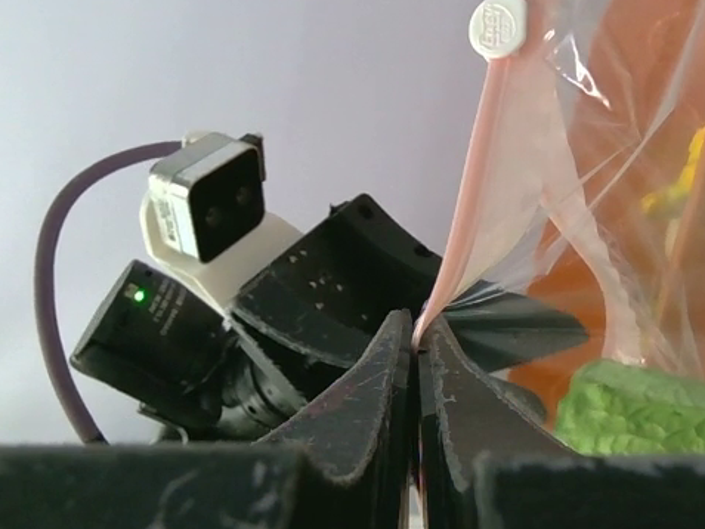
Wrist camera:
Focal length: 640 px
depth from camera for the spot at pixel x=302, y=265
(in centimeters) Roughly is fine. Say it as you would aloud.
Twenty-seven centimetres.
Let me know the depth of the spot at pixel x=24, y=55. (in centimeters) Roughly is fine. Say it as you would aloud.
Eighty centimetres.
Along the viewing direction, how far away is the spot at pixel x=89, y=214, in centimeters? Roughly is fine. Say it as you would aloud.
Eighty-two centimetres.
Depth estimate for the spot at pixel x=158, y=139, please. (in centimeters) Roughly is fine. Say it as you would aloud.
Eighty centimetres.
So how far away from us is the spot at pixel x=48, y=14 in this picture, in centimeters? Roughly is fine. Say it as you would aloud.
Seventy-nine centimetres.
